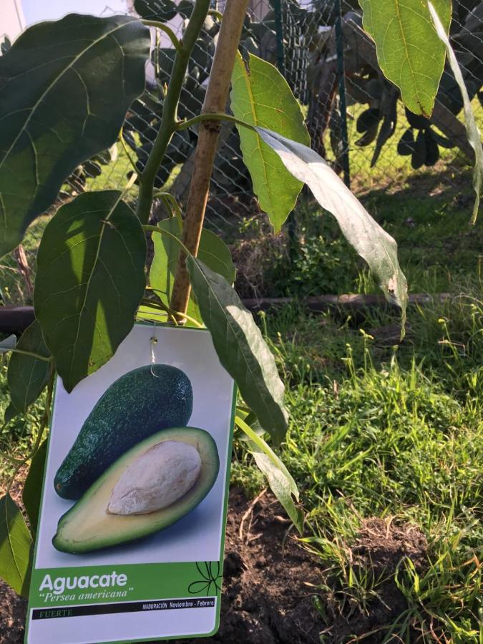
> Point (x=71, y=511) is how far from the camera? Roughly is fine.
About 24 in.
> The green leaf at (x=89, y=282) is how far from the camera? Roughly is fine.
About 22 in.
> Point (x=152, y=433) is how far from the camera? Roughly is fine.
About 24 in.
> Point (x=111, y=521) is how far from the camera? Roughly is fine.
About 24 in.
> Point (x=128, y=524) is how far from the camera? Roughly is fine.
About 24 in.
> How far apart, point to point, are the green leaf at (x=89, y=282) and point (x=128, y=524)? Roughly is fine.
I get 6 in.
